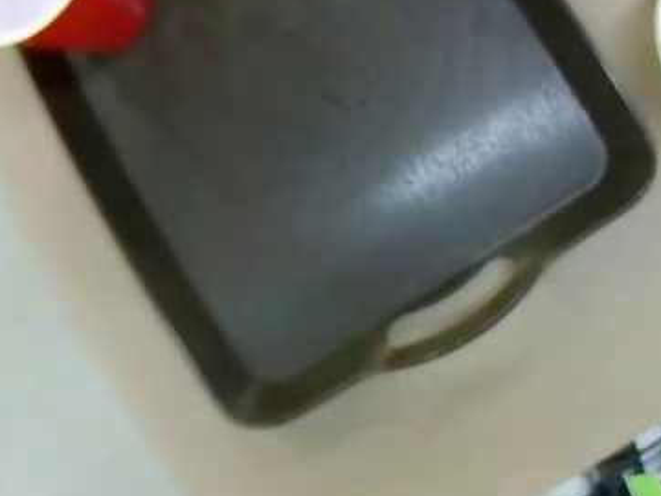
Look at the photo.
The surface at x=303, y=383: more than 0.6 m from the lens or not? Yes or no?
No
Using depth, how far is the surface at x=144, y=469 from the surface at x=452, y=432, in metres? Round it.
0.20 m
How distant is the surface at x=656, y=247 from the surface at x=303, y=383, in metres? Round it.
0.22 m
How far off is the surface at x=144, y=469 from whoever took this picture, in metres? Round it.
0.41 m
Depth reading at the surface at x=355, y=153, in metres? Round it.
0.38 m
